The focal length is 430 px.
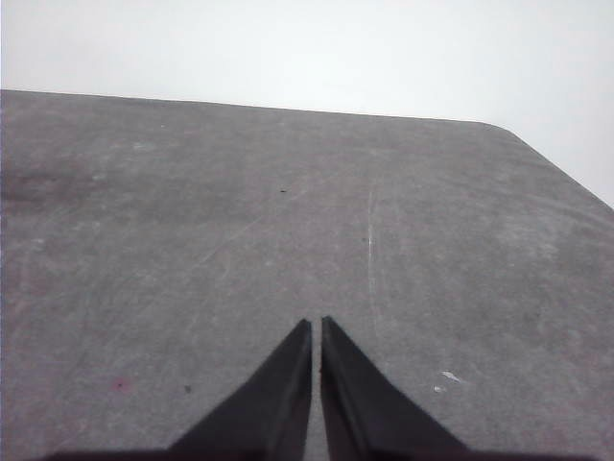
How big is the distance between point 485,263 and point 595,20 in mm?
506

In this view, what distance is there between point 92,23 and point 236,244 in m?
0.467

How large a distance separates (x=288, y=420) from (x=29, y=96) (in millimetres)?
722

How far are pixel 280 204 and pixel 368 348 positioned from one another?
194 mm

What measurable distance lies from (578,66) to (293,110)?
0.447m

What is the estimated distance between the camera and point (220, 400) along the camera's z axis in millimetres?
238

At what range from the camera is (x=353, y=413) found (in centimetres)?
7.7

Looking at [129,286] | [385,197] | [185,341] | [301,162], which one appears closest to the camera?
[185,341]

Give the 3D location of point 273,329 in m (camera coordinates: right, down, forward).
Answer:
(-0.027, 0.066, 0.285)

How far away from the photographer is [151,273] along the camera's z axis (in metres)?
0.321

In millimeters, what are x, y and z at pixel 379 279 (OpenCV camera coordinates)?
(50, 40, 341)

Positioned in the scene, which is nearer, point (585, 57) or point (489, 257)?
point (489, 257)

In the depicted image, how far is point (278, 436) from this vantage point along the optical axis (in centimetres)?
7.1

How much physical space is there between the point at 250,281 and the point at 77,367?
123 millimetres

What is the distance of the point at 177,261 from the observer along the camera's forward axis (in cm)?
33.6

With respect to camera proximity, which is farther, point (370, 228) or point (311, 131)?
point (311, 131)

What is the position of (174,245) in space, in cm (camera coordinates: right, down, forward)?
(-11.5, 1.3, 35.3)

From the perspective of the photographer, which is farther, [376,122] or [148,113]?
[376,122]

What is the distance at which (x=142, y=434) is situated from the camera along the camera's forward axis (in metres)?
0.217

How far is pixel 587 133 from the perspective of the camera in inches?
28.86

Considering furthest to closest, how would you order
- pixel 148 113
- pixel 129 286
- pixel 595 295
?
1. pixel 148 113
2. pixel 595 295
3. pixel 129 286

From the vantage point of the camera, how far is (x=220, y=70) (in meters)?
0.658

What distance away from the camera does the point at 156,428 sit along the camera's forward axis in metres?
0.220
